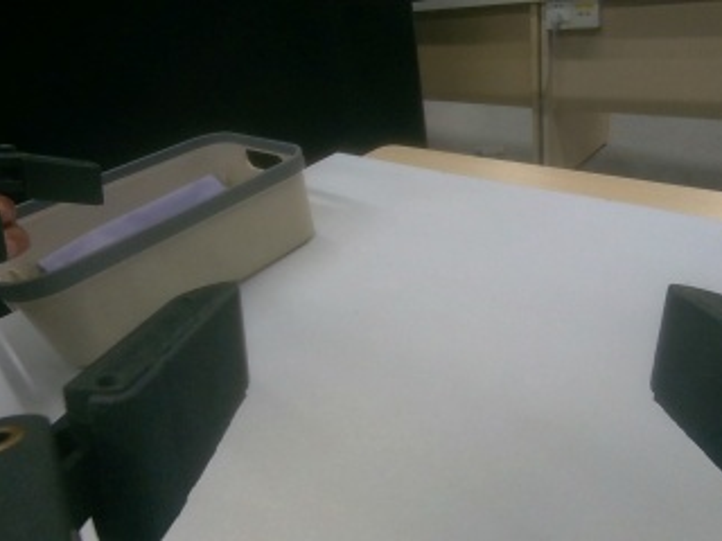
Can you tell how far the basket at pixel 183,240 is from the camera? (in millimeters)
408 mm from the camera.
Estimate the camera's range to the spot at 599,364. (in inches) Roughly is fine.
Close to 11 in.
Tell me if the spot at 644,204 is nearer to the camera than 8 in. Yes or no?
no
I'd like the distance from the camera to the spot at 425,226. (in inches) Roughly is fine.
Its depth is about 19 in.
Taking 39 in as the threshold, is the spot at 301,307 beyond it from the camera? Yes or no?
no
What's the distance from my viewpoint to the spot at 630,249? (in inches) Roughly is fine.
I'd say 15 in.
